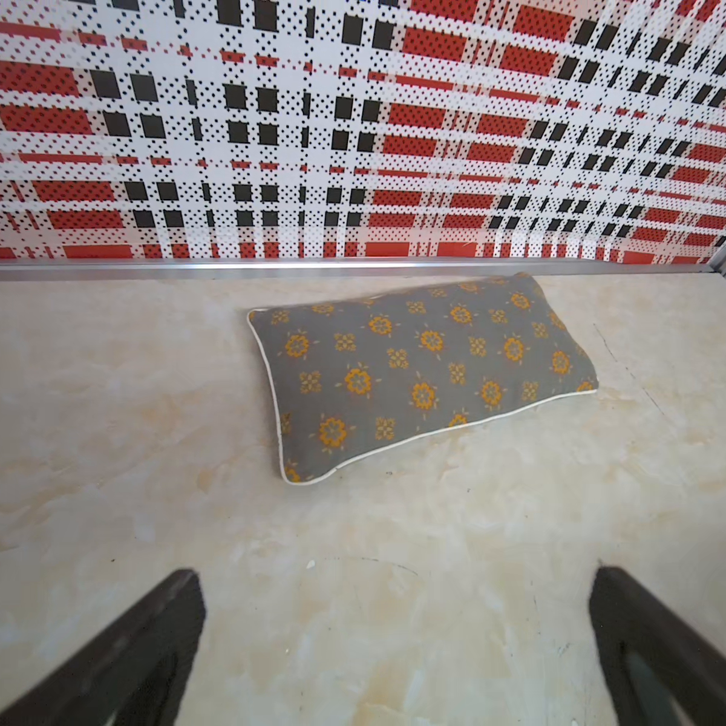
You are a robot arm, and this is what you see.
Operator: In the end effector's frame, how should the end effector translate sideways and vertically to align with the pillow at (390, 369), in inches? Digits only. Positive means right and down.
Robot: [-0.2, 3.6]
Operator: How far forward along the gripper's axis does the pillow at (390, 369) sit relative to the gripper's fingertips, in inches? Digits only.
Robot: 10.7
